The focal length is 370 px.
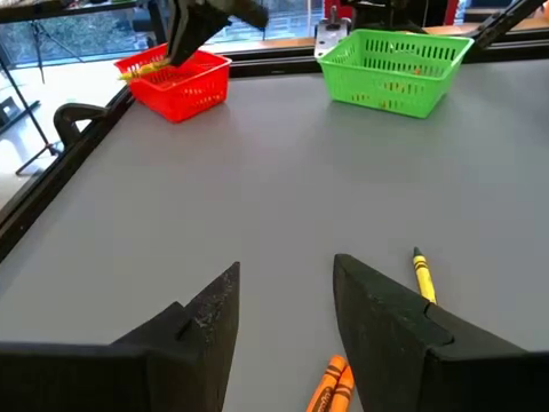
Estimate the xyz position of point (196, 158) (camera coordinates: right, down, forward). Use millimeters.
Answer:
(-92, -55, 424)

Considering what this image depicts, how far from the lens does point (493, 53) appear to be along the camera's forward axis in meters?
0.537

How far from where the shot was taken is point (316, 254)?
0.993 ft

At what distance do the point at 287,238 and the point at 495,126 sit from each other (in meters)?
0.278

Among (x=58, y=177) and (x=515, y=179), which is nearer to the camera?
(x=515, y=179)

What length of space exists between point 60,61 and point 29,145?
1.247 meters

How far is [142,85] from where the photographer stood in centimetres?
48.8

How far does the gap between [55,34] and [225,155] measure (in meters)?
3.352

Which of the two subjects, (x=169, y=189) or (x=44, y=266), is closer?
(x=44, y=266)

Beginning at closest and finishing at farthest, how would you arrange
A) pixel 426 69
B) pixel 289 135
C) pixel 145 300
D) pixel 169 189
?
1. pixel 145 300
2. pixel 169 189
3. pixel 289 135
4. pixel 426 69

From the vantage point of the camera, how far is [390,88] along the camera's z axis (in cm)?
44.3

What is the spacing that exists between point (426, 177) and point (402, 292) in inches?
12.20

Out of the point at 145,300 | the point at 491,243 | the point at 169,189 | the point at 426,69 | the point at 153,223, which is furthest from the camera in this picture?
the point at 426,69

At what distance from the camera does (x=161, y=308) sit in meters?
0.272

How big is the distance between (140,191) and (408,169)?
0.276 metres

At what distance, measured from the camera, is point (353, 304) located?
0.287ft

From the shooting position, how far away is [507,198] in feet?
1.101

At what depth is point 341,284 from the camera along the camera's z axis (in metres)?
0.096

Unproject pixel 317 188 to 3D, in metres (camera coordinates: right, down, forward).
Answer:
(0.041, -0.017, 0.367)

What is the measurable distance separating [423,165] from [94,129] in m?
0.403

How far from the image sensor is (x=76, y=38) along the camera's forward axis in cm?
295.6

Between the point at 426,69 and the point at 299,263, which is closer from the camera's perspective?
the point at 299,263

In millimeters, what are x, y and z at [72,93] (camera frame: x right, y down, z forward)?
(-1579, -881, 2763)
